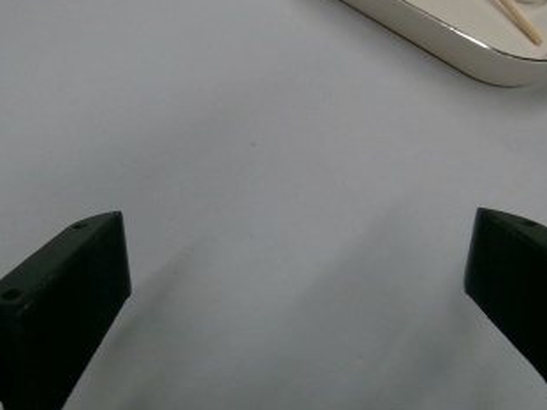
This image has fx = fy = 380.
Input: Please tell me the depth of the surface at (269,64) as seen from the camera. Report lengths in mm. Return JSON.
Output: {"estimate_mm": 161}
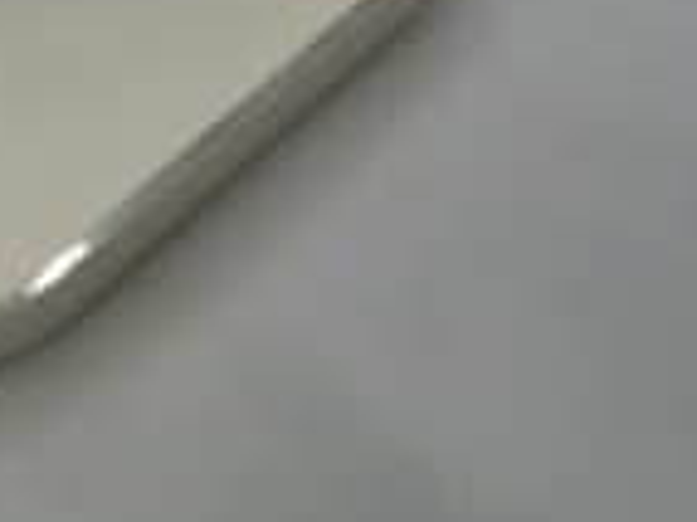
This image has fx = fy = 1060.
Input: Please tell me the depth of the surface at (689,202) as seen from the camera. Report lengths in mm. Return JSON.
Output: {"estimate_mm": 178}
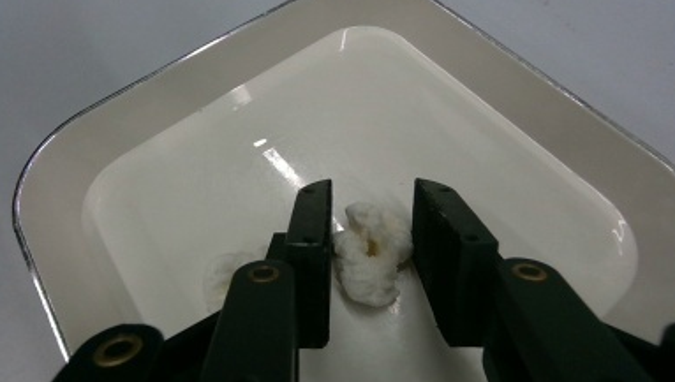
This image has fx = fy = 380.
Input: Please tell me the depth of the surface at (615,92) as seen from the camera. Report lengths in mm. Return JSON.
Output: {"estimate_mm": 138}
